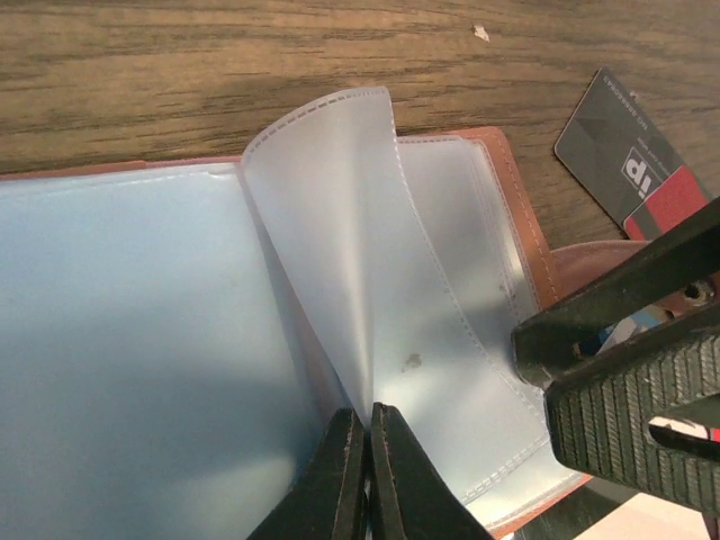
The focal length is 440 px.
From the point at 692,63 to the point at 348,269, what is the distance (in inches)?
8.23

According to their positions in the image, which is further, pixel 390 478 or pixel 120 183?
pixel 120 183

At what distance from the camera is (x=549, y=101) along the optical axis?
0.15 meters

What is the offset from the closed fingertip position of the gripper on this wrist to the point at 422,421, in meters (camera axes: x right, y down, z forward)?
(0.013, 0.000, 0.007)

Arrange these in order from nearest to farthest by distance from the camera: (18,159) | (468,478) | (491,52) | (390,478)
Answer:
(390,478)
(18,159)
(468,478)
(491,52)

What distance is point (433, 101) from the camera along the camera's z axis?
0.13 m

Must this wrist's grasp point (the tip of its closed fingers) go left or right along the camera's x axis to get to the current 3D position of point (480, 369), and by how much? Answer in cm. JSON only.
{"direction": "right", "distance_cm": 2.9}

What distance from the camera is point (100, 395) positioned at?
0.08 meters

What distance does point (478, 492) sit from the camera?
107mm

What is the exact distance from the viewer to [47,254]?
80 millimetres

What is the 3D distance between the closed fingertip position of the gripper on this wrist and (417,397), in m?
0.01

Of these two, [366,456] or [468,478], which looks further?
[468,478]

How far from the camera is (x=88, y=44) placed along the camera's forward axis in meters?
0.09

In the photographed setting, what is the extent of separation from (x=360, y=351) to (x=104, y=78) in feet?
0.26

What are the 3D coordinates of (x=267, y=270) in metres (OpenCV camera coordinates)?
(-0.021, -0.001, 0.095)

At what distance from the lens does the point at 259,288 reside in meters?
0.09

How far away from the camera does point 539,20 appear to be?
0.522ft

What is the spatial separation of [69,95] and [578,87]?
6.32 inches

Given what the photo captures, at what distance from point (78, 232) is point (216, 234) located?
25mm

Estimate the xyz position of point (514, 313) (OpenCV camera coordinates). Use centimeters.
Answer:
(4.1, 1.1, 12.0)

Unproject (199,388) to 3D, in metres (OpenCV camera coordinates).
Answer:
(-0.032, 0.023, 0.086)

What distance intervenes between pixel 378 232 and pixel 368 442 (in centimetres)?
4.6

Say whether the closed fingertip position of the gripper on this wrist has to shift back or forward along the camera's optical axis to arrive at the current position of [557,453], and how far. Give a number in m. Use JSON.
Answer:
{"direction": "back", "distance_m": 0.018}

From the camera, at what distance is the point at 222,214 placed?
0.306 ft

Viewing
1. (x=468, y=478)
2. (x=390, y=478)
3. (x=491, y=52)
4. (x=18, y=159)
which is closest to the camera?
(x=390, y=478)

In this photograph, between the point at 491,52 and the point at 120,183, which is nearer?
the point at 120,183

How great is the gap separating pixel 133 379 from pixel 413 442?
0.05 m
